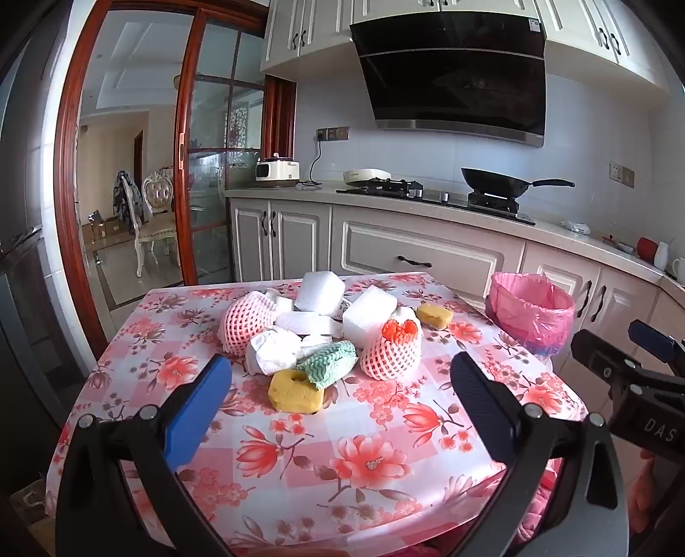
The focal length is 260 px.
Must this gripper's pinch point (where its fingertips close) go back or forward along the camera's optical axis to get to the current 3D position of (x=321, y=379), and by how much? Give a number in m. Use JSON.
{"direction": "forward", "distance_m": 0.170}

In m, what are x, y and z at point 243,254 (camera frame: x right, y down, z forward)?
(-0.582, -0.165, 1.501)

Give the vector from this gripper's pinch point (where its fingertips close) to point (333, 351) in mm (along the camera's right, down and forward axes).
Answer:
(-9, 56, 205)

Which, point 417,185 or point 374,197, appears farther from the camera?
point 417,185

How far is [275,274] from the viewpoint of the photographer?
137.8 cm

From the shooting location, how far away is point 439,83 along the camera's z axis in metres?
0.907

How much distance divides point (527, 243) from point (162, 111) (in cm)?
555.9

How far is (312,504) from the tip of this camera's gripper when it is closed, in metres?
0.191

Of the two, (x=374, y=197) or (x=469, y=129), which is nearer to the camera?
(x=374, y=197)

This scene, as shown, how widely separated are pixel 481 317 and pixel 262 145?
178.1 cm

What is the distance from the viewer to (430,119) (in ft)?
3.550

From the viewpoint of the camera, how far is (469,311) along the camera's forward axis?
0.561 meters

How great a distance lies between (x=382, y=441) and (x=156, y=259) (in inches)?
136.73

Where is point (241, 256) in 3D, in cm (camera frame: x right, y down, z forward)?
(-60.5, -15.6, 151.7)

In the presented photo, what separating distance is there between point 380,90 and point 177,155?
1.163 m

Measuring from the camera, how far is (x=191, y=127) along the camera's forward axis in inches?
47.14

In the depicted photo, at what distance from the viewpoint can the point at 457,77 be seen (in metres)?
0.837

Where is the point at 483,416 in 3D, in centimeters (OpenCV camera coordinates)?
(5.1, 4.8, 7.6)

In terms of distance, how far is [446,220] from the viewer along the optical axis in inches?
31.21

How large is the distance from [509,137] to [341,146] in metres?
1.022

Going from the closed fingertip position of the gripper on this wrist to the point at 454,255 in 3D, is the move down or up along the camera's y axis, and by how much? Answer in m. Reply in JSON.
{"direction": "up", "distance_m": 0.122}

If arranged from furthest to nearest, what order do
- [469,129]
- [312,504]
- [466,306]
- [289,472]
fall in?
[469,129] → [466,306] → [289,472] → [312,504]

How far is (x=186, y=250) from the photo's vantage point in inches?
54.58

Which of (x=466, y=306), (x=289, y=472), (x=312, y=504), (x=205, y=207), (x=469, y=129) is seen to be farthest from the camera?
(x=205, y=207)

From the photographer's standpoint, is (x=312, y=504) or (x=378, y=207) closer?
(x=312, y=504)

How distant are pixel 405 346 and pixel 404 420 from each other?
10.2cm

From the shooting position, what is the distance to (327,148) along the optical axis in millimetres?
1594
